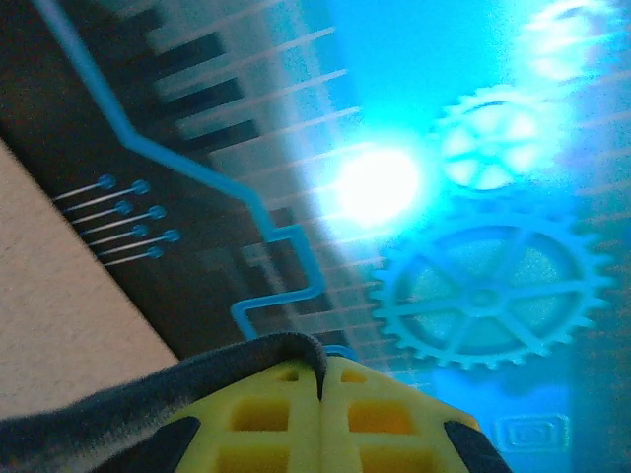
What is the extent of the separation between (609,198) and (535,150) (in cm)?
10.1

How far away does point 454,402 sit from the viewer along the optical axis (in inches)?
24.60

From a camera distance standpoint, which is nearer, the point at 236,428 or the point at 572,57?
the point at 236,428

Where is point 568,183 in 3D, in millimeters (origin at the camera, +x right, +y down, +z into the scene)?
(262, -54, 393)

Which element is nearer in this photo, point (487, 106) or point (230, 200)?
point (487, 106)

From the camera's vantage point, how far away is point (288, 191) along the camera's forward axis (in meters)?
0.444

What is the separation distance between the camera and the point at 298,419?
0.064 metres

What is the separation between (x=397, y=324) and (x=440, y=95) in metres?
0.316

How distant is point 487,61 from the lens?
0.341 metres

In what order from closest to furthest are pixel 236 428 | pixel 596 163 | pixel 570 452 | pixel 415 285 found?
pixel 236 428 < pixel 596 163 < pixel 415 285 < pixel 570 452

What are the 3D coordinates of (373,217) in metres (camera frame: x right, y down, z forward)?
(0.067, -0.022, 0.449)

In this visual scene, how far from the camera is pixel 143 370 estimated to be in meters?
0.568

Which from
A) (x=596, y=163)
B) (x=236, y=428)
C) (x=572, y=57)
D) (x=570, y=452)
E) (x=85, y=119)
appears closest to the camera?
(x=236, y=428)

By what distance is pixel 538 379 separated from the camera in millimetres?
567

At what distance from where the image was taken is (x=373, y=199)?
1.431ft

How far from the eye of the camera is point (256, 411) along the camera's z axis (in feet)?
0.234

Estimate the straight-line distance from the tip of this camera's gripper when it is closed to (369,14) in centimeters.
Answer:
33.4

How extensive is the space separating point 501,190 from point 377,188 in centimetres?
13.2

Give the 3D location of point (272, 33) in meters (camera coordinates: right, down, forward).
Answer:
(-0.040, -0.186, 0.352)

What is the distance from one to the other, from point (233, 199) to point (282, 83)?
5.92 inches

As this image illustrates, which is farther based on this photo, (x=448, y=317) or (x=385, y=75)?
(x=448, y=317)

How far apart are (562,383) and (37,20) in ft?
2.602

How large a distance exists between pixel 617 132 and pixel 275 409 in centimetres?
43.1

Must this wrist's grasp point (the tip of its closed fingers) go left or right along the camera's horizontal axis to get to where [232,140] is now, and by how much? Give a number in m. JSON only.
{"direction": "left", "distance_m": 0.092}

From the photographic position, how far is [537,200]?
409mm

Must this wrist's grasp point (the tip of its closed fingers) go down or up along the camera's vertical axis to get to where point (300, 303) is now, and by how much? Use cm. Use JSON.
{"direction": "down", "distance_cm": 6.0}

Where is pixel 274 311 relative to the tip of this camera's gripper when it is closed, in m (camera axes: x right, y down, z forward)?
(-0.061, 0.076, 0.464)
